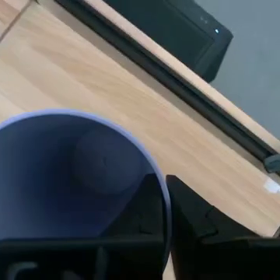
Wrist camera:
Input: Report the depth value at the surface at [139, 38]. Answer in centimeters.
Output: 34 cm
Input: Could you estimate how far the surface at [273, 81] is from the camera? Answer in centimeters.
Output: 125 cm
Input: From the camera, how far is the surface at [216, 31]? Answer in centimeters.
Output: 72 cm
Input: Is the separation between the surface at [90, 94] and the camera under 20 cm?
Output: nope
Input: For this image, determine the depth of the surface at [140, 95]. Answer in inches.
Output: 12 in
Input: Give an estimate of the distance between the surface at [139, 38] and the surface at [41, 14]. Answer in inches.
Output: 5 in
